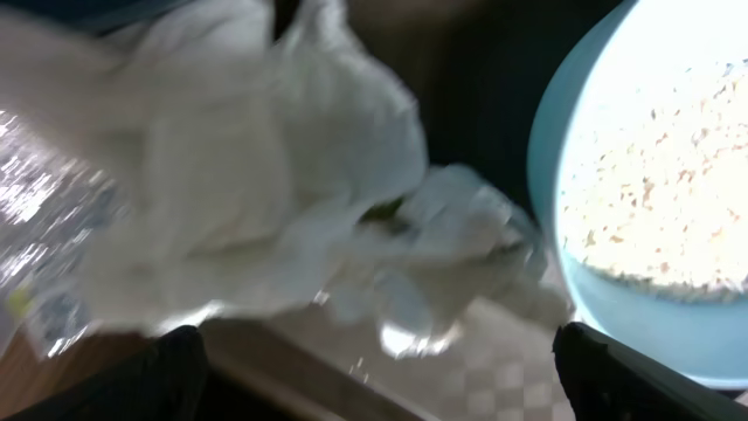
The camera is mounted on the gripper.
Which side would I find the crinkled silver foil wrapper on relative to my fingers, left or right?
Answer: left
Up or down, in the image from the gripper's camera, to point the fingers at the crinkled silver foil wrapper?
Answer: up
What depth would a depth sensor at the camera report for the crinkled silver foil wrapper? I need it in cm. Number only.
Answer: 11.0
